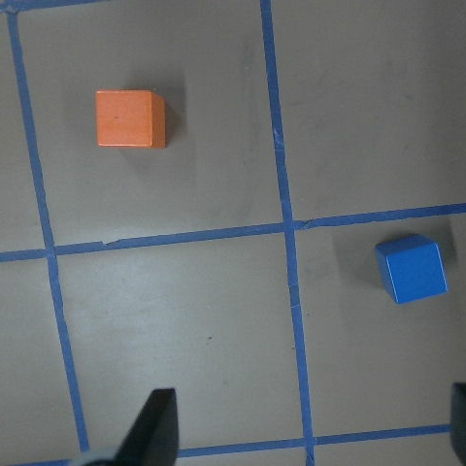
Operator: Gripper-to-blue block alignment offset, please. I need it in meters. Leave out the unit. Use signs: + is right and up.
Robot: (0.108, 0.004)
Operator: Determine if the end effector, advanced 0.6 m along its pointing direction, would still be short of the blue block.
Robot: No
